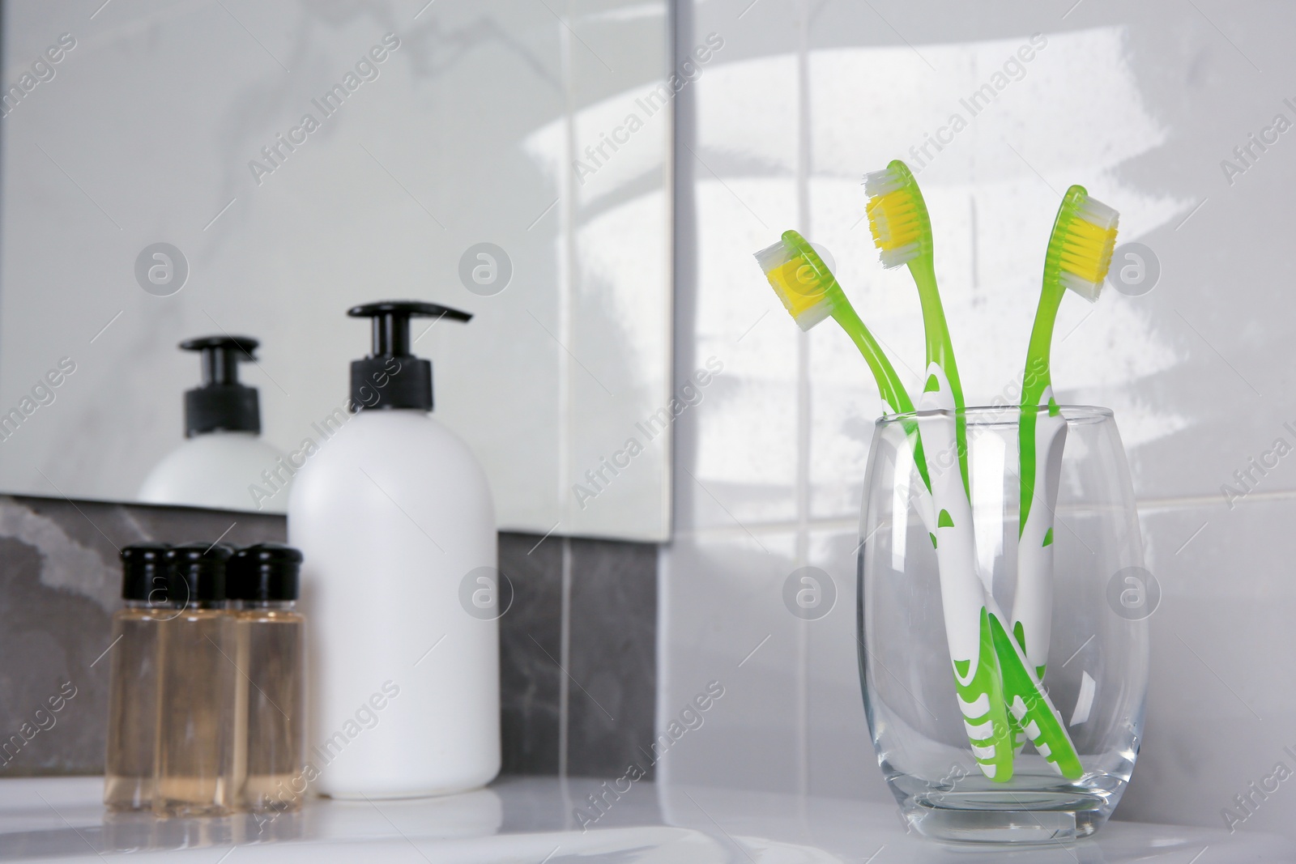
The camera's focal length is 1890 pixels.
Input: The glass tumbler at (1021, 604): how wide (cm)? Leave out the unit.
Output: 9
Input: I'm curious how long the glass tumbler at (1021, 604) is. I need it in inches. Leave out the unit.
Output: 5
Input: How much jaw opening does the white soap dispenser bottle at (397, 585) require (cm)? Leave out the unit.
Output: 7
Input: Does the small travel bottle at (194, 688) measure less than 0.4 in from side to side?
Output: No.
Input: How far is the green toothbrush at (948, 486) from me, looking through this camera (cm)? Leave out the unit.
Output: 56
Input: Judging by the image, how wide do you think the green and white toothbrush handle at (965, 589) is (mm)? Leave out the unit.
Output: 13
